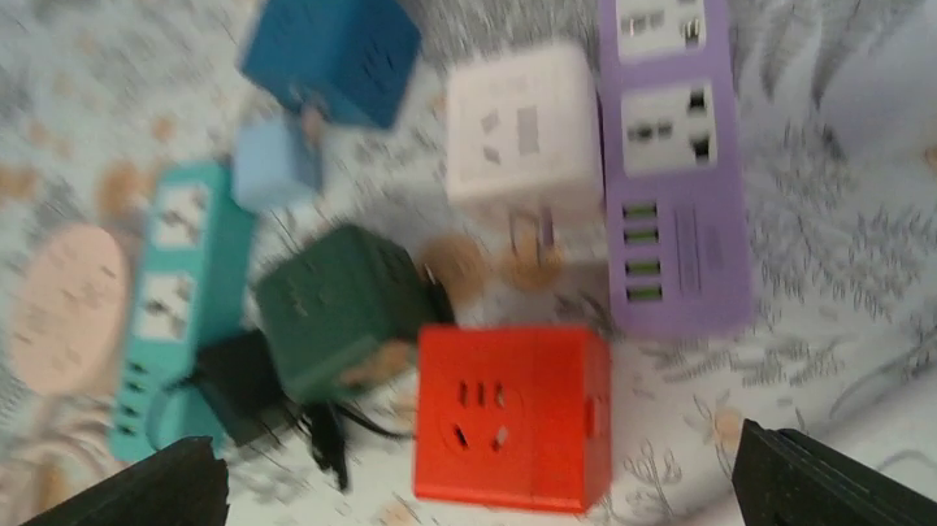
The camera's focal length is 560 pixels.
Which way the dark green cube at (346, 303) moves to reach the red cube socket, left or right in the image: right.
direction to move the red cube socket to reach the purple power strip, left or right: right
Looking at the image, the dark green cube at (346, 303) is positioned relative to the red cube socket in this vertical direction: up.
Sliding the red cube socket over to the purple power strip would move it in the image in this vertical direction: up.
